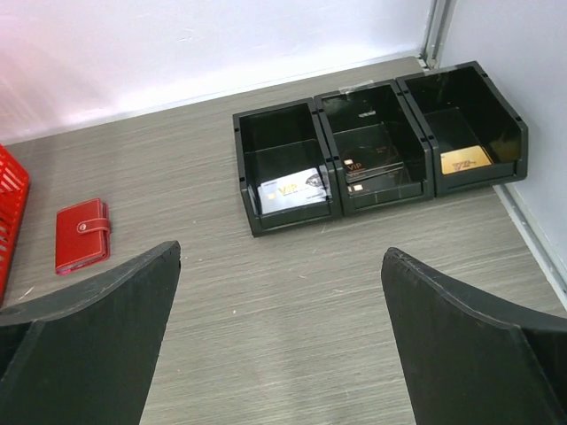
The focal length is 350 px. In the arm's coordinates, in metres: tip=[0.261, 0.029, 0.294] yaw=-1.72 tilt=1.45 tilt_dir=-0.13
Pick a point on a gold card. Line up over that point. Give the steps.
Gold card: pixel (462, 159)
Where the gripper would land: (324, 364)
Error right in the image: about 0.205 m
Error up in the image: about 0.252 m
Image right, in the arm's axes = (cos(yaw), sin(yaw)) = (cos(-1.72), sin(-1.72)) = (-0.149, -0.989)
Image up, in the arm's axes = (-sin(yaw), cos(yaw)) = (0.989, -0.149)
Move = error right * image right + error up * image up = 0.205 * (-0.149, -0.989) + 0.252 * (0.989, -0.149) = (0.219, -0.240) m
Goal = tip + move = (0.261, 0.029) + (0.219, -0.240) = (0.480, -0.211) m
Length of the move = sqrt(0.219^2 + (-0.240)^2) = 0.325 m
Lined up before the move (within 0.02 m)? 0.325 >= 0.02, so no
